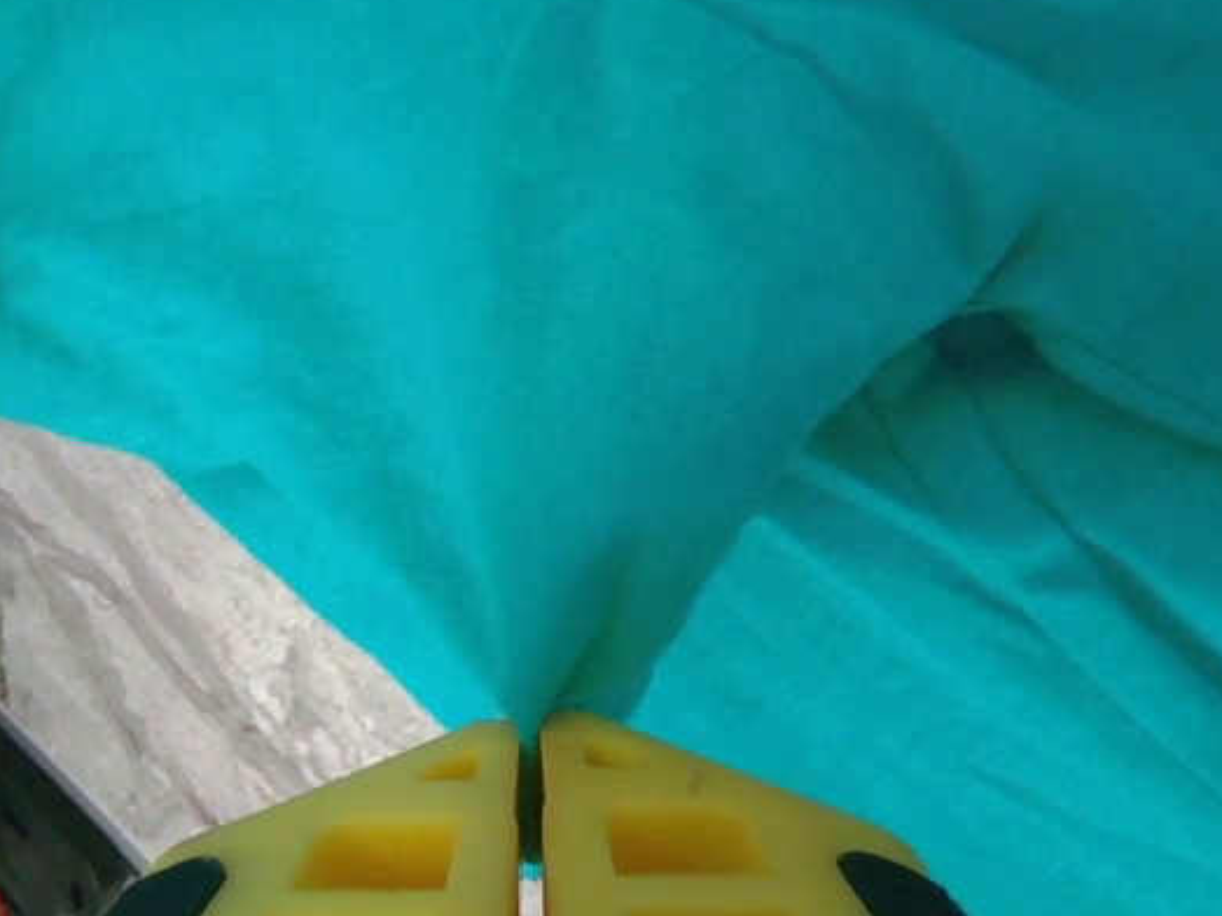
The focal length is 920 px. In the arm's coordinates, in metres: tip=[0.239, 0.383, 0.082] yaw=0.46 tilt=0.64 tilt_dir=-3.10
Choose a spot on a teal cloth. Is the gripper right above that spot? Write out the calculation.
Teal cloth: at (688, 283)
Going straight down, the gripper lands at: (729, 591)
Offset right in the picture ≈ 0.002 m
Offset up in the picture ≈ 0.047 m
Picture right, in the arm's axes = (cos(yaw), sin(yaw)) = (cos(0.46), sin(0.46)) = (0.896, 0.444)
Picture up, in the arm's axes = (-sin(yaw), cos(yaw)) = (-0.444, 0.896)
Move = offset right × picture right + offset up × picture up = 0.002 × (0.896, 0.444) + 0.047 × (-0.444, 0.896) = (-0.019, 0.043) m
New position = tip + move = (0.239, 0.383) + (-0.019, 0.043) = (0.220, 0.426) m
Length of the move = √((-0.019)² + 0.043²) = 0.047 m
Lined up (within 0.02 m)? 0.047 ≥ 0.02, so no
